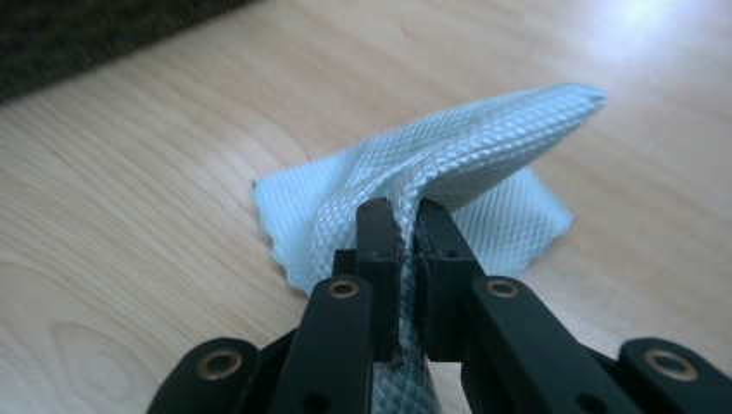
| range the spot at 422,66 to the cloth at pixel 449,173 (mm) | 139 |
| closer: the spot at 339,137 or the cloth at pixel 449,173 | cloth at pixel 449,173 |
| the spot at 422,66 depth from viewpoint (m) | 0.213 |
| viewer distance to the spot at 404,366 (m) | 0.084 |
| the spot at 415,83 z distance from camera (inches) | 8.2 |
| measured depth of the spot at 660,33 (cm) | 22.2 |
